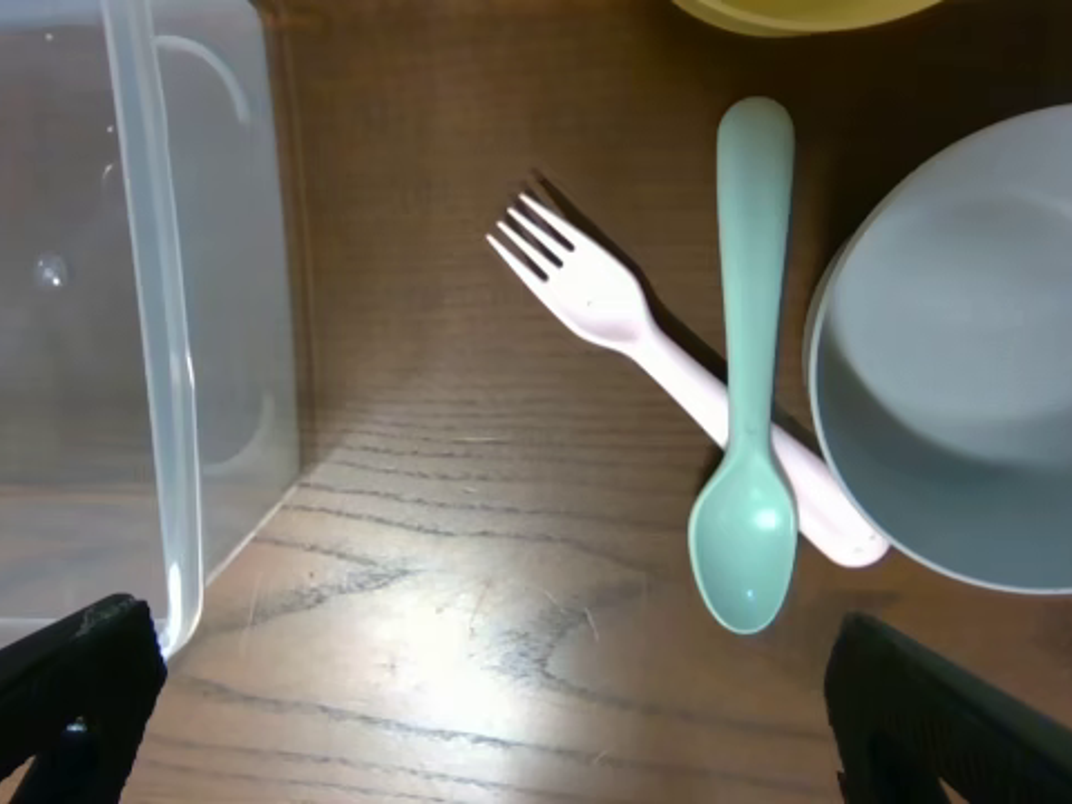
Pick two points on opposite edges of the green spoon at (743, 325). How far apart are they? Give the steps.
True span ≈ 16.7 cm
Edges: (743, 101), (743, 633)
Span in the image = 633 - 101 = 532 px
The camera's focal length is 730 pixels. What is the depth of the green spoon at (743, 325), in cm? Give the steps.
Depth = focal length * true span / span in the image = 730 * 16.7 / 532 = 22.9 cm
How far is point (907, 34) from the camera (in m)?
0.207
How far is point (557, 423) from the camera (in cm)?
24.1
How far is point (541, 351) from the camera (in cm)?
23.8
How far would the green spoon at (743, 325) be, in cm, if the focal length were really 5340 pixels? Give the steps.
Depth = focal length * true span / span in the image = 5340 * 16.7 / 532 = 167.6 cm
